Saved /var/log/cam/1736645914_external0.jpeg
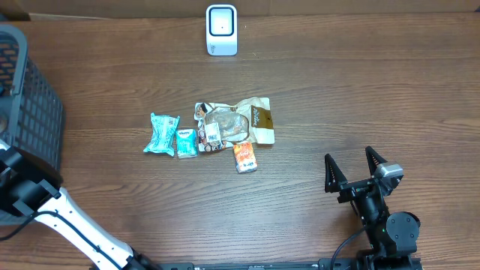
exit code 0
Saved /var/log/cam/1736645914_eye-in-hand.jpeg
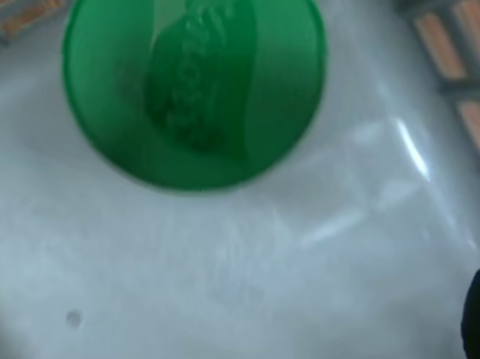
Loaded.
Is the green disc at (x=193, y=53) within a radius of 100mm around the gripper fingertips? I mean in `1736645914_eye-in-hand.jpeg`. yes
